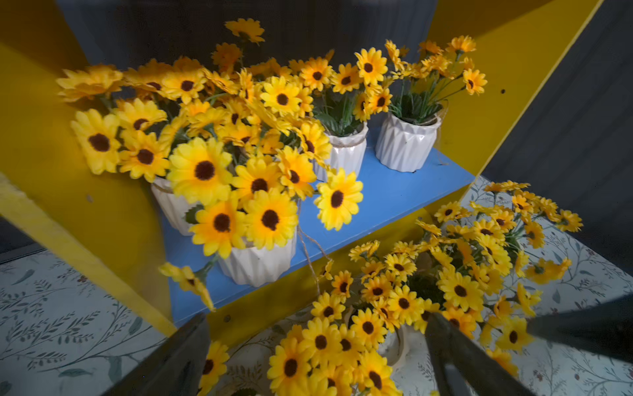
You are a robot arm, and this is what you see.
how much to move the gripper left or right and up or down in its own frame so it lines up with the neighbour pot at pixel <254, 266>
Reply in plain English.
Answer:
The sideways and vertical offset from the gripper's axis to the neighbour pot at pixel <254, 266> is 5.9 centimeters to the left and 6.1 centimeters down.
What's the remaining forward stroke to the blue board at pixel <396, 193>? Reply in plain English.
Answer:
That'd be 25.2 centimeters.
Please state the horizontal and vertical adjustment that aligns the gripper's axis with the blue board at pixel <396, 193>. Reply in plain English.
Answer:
The in-plane displacement from the gripper axis to the blue board at pixel <396, 193> amounts to 12.7 centimeters to the right and 6.4 centimeters down.
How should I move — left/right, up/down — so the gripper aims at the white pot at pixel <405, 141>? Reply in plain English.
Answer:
I'd say 14.2 centimeters to the right and 0.4 centimeters up.
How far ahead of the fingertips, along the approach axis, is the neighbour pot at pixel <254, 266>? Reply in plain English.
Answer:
9.8 centimeters in the pointing direction.
